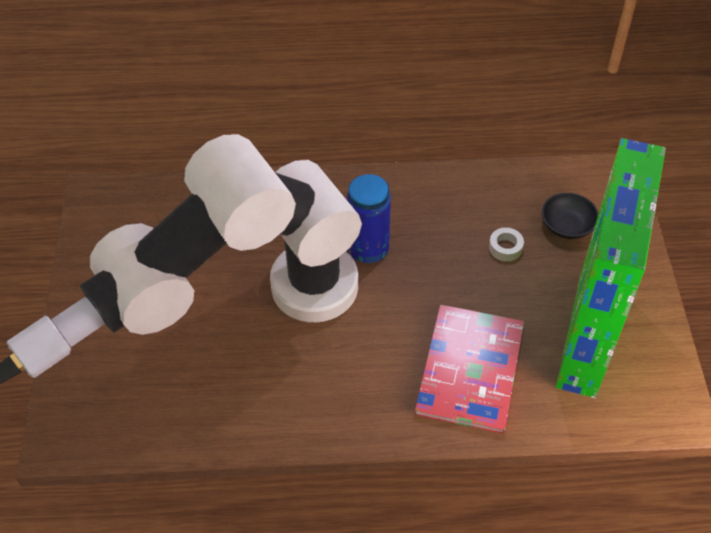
<question>How long would a straight line from the bowl at (570,215) to the box at (611,266) be (meters)? Digits only.</question>
<answer>0.43</answer>
<question>Judging by the image, how wide do you think the roll of tape at (507,236) is (meters)? Digits only.</question>
<answer>0.05</answer>
